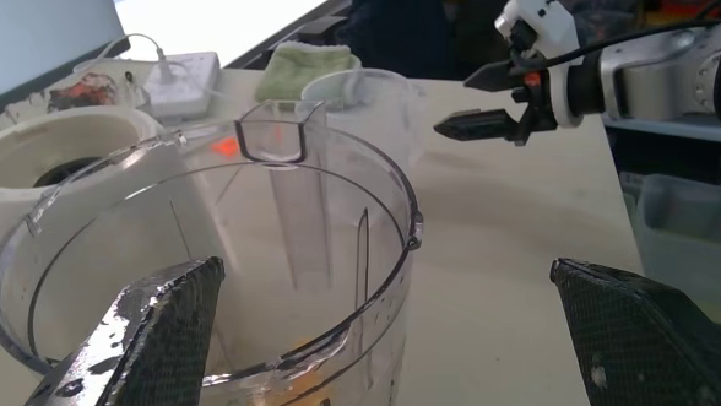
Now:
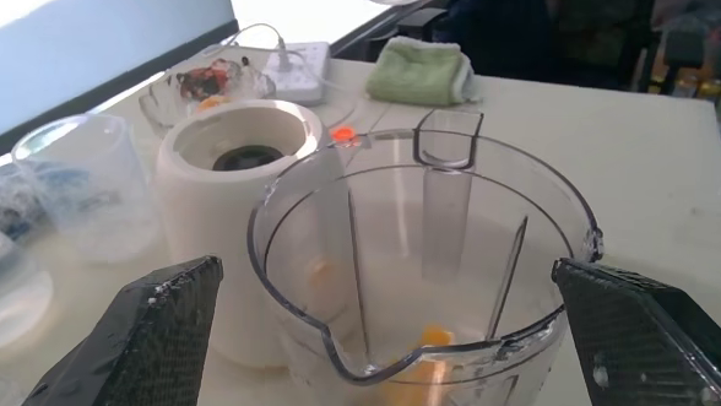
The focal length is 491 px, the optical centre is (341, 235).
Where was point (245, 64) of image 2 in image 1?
[128, 79]
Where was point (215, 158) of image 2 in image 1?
[39, 176]
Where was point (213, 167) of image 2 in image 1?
[32, 185]
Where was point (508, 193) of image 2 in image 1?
[347, 184]
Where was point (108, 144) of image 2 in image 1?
out of view
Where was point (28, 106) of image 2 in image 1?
out of view
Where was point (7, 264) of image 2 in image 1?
out of view
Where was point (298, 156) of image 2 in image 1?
[124, 164]
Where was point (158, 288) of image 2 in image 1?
on the gripper
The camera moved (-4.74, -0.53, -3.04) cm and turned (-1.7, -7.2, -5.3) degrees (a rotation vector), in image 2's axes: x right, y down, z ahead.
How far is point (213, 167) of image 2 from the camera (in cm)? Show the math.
Match in image 1: (32, 185)
Lens distortion: small
With the camera's turn undone = (32, 185) rotated by (1.7, 7.2, 5.3) degrees = (117, 150)
Shift in x = 117 - 213 = -96 px
Pixels from centre = 117 - 341 = -224 px
Depth = (focal length * move right - pixels from centre * move ahead) / shift = (491 * (-4.74) - (-224) * (-3.04)) / (-96) = (-2327.34 - 680.96) / (-96) = -3008.3 / (-96) = 31.3 cm
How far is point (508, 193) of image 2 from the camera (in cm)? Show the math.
Match in image 1: (347, 184)
Lens distortion: small
With the camera's turn undone = (347, 184) rotated by (1.7, 7.2, 5.3) degrees = (415, 172)
Shift in x = 415 - 508 = -93 px
Pixels from centre = 415 - 341 = 74 px
Depth = (focal length * move right - pixels from centre * move ahead) / shift = (491 * (-4.74) - 74 * (-3.04)) / (-93) = (-2327.34 - (-224.96)) / (-93) = -2102.38 / (-93) = 22.6 cm
